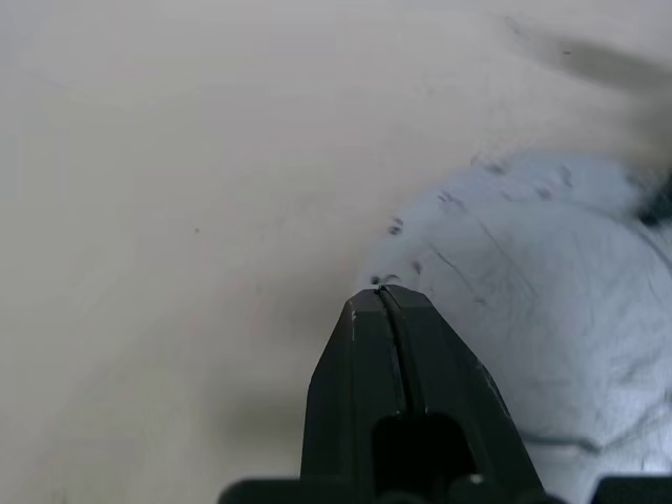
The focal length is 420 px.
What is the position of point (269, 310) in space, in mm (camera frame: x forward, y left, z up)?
(131, 21, -18)

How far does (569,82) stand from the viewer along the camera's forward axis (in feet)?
0.622

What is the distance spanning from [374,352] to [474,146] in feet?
0.402

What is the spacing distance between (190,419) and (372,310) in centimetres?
6.8

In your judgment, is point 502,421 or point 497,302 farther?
point 497,302

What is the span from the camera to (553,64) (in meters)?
0.196

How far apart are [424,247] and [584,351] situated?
0.149ft

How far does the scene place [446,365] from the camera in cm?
6.8

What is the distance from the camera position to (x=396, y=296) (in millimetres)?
87

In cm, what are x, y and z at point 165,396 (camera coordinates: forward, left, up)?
(11.9, 5.0, -4.1)

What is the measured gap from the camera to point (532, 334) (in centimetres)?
9.9

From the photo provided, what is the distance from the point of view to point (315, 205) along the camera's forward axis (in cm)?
15.3

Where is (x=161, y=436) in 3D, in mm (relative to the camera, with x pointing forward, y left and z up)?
(112, 48, -50)

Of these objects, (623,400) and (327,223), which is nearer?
(623,400)

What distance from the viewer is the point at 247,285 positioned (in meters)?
0.137

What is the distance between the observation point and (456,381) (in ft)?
0.215

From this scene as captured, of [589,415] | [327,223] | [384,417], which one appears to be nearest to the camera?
[384,417]

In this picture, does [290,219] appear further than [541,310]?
Yes

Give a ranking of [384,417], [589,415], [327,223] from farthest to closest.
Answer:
[327,223], [589,415], [384,417]

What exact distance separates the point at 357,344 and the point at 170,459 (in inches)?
2.85

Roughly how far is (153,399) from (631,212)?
0.476 feet

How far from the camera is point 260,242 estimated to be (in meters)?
0.146
